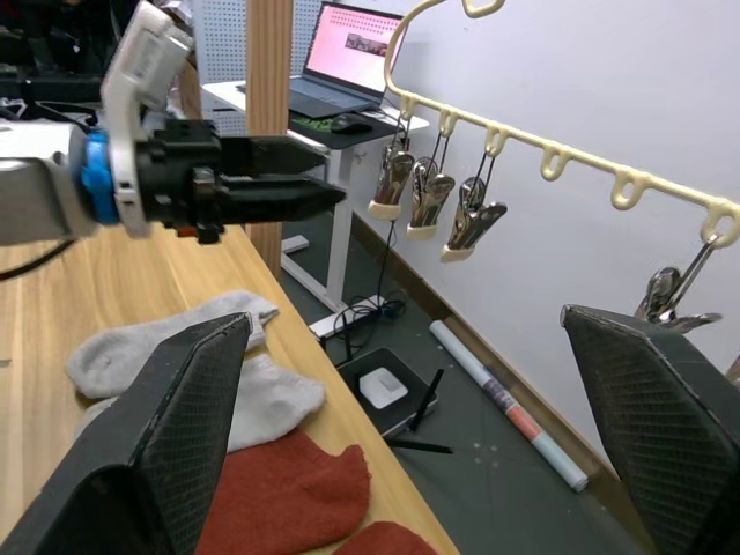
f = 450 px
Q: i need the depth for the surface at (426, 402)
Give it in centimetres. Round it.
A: 106 cm
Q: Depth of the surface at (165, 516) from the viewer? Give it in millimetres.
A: 63 mm
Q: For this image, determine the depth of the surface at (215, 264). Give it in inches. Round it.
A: 21 in
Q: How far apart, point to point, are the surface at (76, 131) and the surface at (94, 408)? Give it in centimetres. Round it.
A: 21 cm
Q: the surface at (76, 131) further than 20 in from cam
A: no
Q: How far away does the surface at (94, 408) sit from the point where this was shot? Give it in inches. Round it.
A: 13 in
